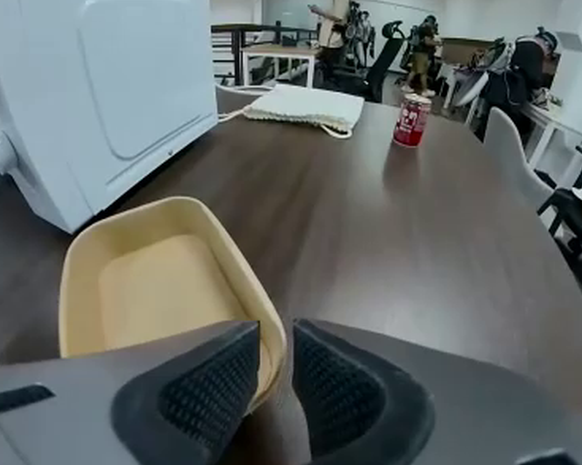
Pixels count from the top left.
The segment joining pixel 118,100 and the large white microwave at 84,78 has a length of 4 cm.
Relative to the camera, pixel 335,242 sits at a depth of 22 cm.
Measured point to point, the dark brown desk at 443,227 and the shallow beige plastic food container at 164,292 are 28 cm apart.
The large white microwave at 84,78 lies at roughly 14 cm from the camera.
The distance from pixel 335,242 to pixel 221,134 is 29 cm.
By my estimate, the dark brown desk at 443,227 is 25 cm from the camera.
Looking through the camera, the shallow beige plastic food container at 164,292 is about 16 cm away.
